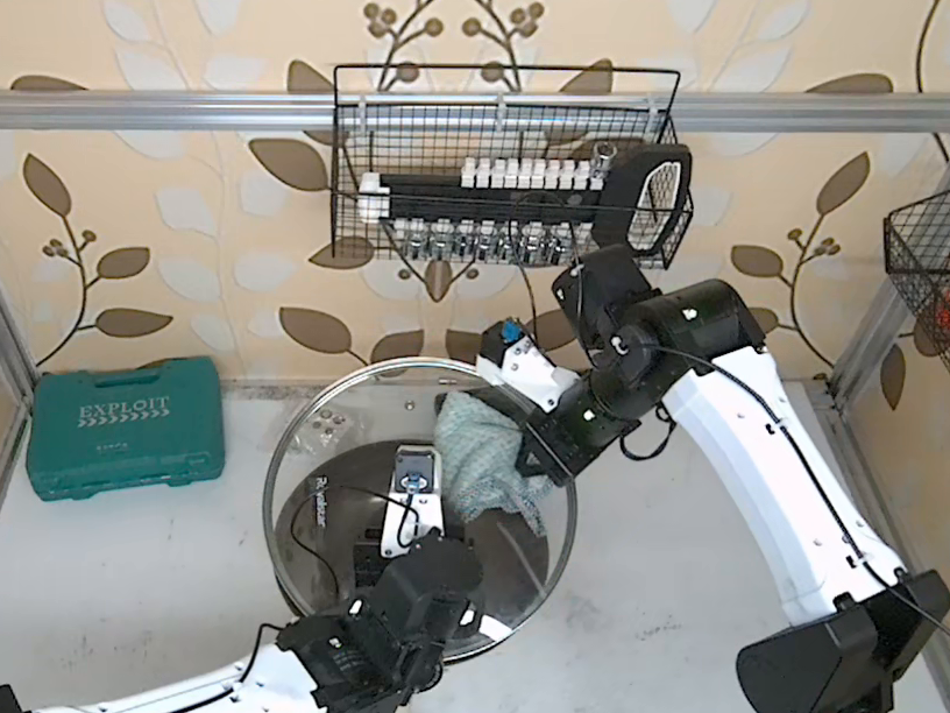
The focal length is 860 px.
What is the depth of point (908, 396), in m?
1.153
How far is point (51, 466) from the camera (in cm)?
107.4
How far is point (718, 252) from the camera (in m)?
1.098
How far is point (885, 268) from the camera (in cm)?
90.9
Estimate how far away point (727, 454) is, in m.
0.575
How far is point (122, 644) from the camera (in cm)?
97.3
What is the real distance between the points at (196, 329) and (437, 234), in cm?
44.7
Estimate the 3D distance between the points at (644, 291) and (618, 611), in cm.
46.3
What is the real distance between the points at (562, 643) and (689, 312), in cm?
50.0
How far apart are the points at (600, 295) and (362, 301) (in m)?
0.534
